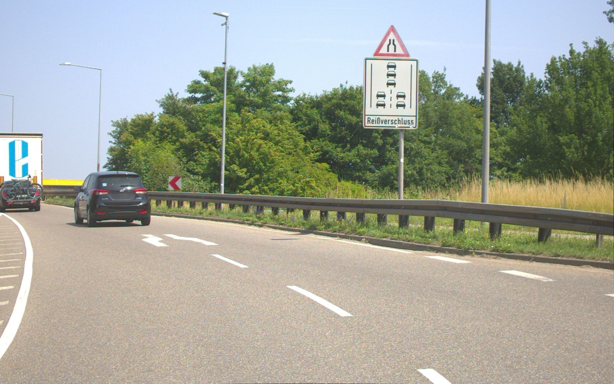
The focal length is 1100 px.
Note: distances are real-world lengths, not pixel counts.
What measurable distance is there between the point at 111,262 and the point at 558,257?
280 inches

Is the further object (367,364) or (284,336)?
(284,336)

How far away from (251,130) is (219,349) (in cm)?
4898

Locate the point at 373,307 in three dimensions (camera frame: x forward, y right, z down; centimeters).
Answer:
(1171, 73, 127)

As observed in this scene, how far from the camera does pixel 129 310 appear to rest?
11787mm

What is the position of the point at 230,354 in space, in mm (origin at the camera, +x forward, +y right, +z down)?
(8923, -611, 1341)

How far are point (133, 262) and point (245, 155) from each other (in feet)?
128

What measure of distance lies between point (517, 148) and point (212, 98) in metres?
20.3

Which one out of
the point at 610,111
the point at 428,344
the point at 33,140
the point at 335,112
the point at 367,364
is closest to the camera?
the point at 367,364

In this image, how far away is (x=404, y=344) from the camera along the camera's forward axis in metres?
9.34

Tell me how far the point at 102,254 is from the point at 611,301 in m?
10.2

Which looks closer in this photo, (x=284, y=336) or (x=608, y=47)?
(x=284, y=336)

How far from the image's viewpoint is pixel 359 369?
8.20m

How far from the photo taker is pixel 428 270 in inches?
614

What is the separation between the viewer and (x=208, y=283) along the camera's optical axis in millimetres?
14425

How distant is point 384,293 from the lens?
1288 cm

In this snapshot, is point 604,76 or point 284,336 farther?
point 604,76

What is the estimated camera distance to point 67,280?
1506 cm

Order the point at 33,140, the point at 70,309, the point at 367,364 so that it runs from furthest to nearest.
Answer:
the point at 33,140 → the point at 70,309 → the point at 367,364

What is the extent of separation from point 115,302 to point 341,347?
3990 millimetres

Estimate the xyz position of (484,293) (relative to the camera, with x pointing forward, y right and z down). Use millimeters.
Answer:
(12618, 2067, 1211)

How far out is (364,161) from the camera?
70.1 meters

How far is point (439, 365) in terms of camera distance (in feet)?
27.3
